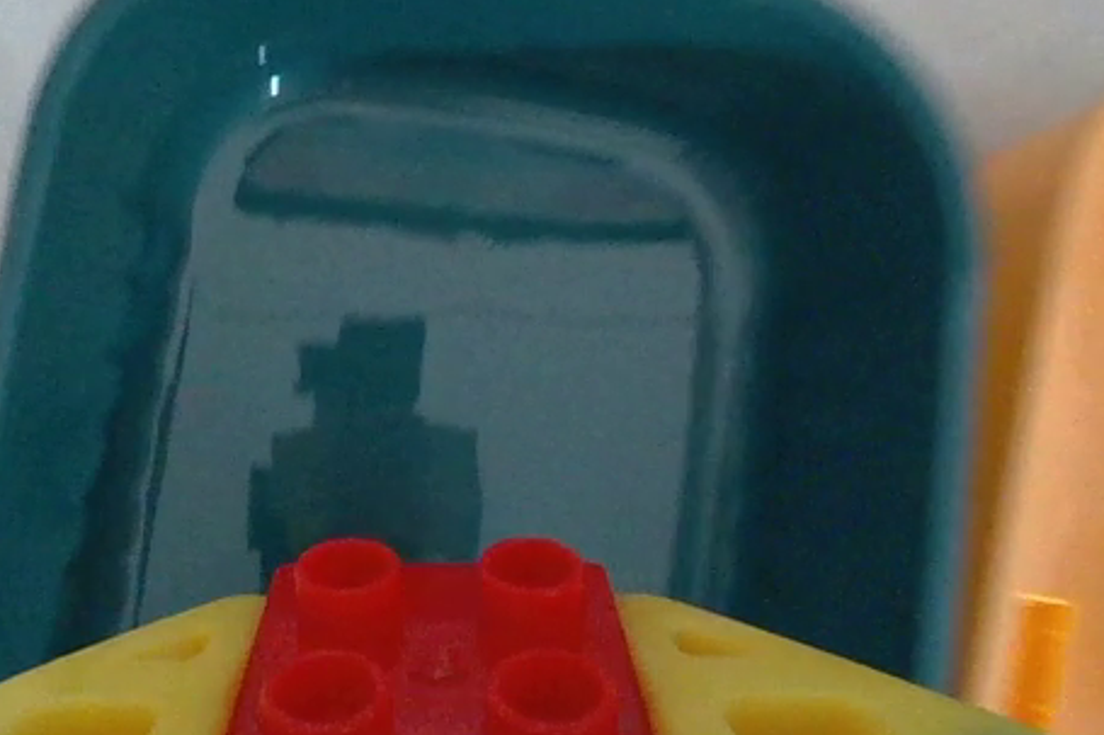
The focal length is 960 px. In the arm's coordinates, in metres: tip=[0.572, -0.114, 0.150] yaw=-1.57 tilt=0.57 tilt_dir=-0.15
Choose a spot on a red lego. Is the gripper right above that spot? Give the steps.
Red lego: pixel (440, 716)
Spot straight below the gripper: (438, 649)
Gap right in the image ≈ -0.003 m
Gap up in the image ≈ 0.002 m
Image right, in the arm's axes = (cos(yaw), sin(yaw)) = (cos(-1.57), sin(-1.57)) = (0.001, -1.000)
Image up, in the arm's axes = (-sin(yaw), cos(yaw)) = (1.000, 0.001)
Move = gap right × image right + gap up × image up = -0.003 × (0.001, -1.000) + 0.002 × (1.000, 0.001) = (0.002, 0.003) m
Target = tip + move = (0.572, -0.114) + (0.002, 0.003) = (0.574, -0.111) m
Distance to move = √(0.002² + 0.003²) = 0.004 m
Lined up (within 0.02 m)? 0.004 < 0.02, so yes
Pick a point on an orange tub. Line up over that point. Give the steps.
Orange tub: pixel (1100, 432)
Spot straight below the gripper: (438, 649)
Gap right in the image ≈ 0.171 m
Gap up in the image ≈ 0.014 m
Image right, in the arm's axes = (cos(yaw), sin(yaw)) = (cos(-1.57), sin(-1.57)) = (0.001, -1.000)
Image up, in the arm's axes = (-sin(yaw), cos(yaw)) = (1.000, 0.001)
Move = gap right × image right + gap up × image up = 0.171 × (0.001, -1.000) + 0.014 × (1.000, 0.001) = (0.014, -0.171) m
Target = tip + move = (0.572, -0.114) + (0.014, -0.171) = (0.586, -0.285) m
Distance to move = √(0.014² + (-0.171)²) = 0.172 m
Lined up before the move (within 0.02 m)? 0.172 ≥ 0.02, so no
